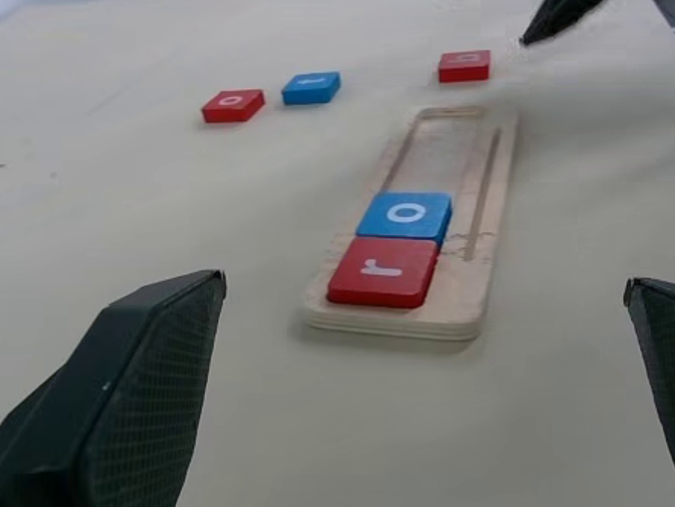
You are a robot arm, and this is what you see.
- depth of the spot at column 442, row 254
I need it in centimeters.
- Roughly 22.0 centimeters
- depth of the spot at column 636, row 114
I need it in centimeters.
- Roughly 30.0 centimeters
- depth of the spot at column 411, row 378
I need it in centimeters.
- Roughly 18.6 centimeters
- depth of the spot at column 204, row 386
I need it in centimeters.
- Roughly 9.7 centimeters
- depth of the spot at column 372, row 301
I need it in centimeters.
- Roughly 20.2 centimeters
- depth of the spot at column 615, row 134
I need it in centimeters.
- Roughly 28.8 centimeters
